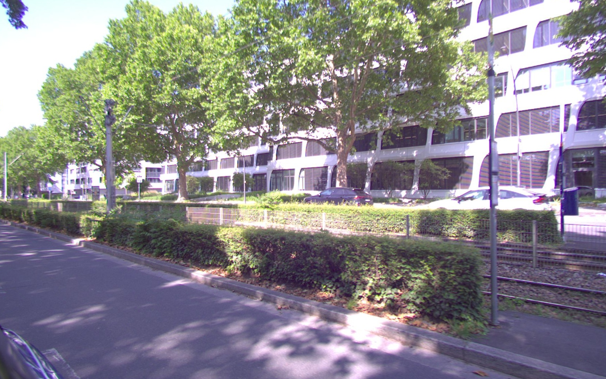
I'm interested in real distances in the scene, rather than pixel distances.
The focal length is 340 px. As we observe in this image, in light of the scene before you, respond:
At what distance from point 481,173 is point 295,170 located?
2369 cm

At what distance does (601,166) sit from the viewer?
25737 millimetres

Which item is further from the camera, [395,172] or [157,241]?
[395,172]

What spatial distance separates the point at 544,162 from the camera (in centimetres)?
2810

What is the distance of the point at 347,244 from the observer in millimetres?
10233

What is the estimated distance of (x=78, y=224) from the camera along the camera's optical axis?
1232 cm

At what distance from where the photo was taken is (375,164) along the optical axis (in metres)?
39.0

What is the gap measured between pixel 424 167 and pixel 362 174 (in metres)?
7.76

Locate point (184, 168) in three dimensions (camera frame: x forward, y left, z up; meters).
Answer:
(45.37, 15.45, 2.67)

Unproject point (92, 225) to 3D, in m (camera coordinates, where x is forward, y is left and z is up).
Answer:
(11.28, 6.82, -1.13)

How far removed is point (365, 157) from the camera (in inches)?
1564

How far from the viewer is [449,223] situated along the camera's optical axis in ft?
34.1

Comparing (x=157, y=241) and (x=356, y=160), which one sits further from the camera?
(x=356, y=160)

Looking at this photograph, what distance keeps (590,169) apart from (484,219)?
2379 cm

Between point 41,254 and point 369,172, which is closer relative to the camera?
point 41,254

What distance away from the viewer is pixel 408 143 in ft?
119

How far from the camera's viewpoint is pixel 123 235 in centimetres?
972

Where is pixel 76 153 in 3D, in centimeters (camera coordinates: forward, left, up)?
(5357, 3497, 542)

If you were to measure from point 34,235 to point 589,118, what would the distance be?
3615 centimetres

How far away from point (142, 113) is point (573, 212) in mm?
42760

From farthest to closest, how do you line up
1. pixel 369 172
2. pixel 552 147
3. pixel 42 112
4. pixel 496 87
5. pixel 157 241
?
pixel 42 112, pixel 369 172, pixel 552 147, pixel 157 241, pixel 496 87

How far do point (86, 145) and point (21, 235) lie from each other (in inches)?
1972

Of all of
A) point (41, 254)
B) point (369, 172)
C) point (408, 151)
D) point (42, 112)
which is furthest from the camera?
point (42, 112)
